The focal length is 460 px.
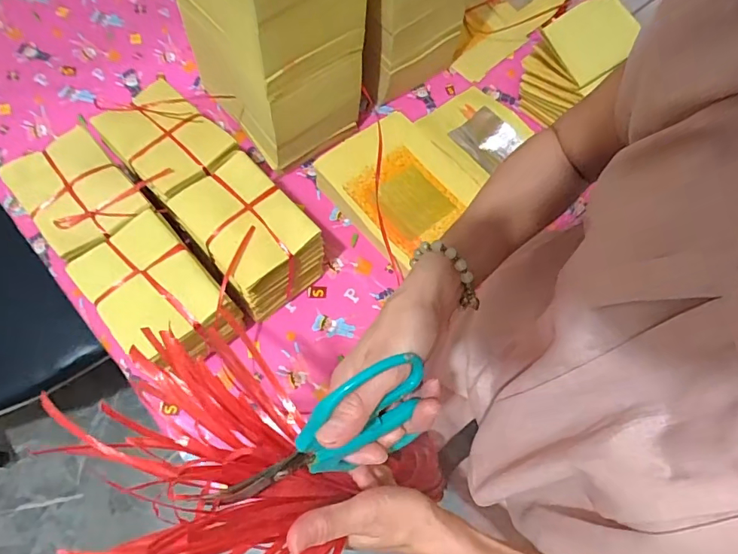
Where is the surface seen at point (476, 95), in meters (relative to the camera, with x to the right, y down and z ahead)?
(0.181, -0.305, 0.785)

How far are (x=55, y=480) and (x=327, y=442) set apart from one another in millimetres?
1331

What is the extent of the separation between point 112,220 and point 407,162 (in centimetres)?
40.2

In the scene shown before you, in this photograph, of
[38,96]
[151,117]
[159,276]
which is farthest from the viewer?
[38,96]

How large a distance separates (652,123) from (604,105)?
124mm

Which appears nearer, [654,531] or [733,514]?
[733,514]

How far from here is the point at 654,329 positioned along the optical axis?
0.703 feet

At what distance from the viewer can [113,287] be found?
0.526 meters

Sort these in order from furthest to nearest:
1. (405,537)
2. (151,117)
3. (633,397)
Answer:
(151,117)
(405,537)
(633,397)

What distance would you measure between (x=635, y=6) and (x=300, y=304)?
707 millimetres

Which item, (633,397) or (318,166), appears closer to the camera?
(633,397)

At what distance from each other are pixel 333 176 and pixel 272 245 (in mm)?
177

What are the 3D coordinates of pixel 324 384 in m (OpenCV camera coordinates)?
(-0.060, 0.145, 0.625)

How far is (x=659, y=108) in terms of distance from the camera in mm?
237

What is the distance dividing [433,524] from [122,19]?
98.6 cm

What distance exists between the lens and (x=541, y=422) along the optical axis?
28.9cm

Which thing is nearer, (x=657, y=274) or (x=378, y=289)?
(x=657, y=274)

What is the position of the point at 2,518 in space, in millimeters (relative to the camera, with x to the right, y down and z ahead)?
(-938, 620, 1178)

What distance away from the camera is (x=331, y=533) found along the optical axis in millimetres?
289

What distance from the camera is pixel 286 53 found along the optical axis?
0.562 meters

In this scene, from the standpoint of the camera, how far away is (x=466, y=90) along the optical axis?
79.2 centimetres

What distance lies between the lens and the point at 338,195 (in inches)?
27.20

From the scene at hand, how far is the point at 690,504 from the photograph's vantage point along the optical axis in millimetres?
195
